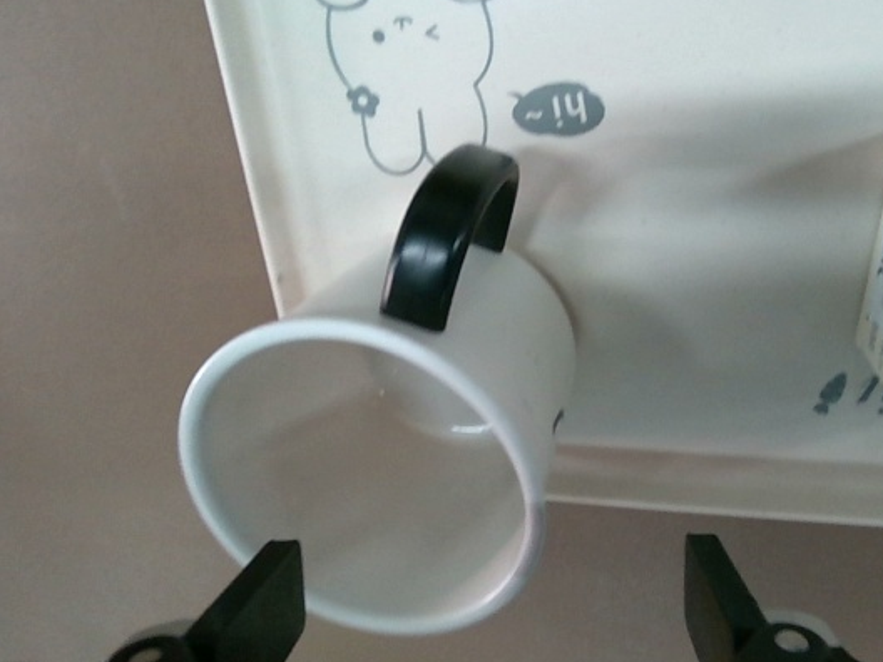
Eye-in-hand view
For the jaws to reach the rabbit drawing at (403, 62), they need to travel 31 mm left, 134 mm up and 47 mm forward.
Measured at the fingertips, my distance to the white cup at (390, 473) is 72 mm.
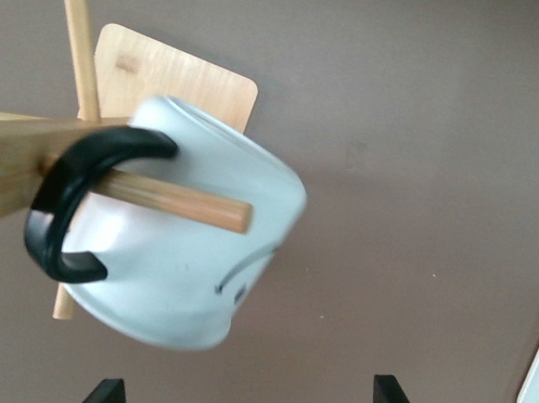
For the jaws to reach the cup at (178, 261), they need to travel 28 mm left, 50 mm up and 0 mm forward.
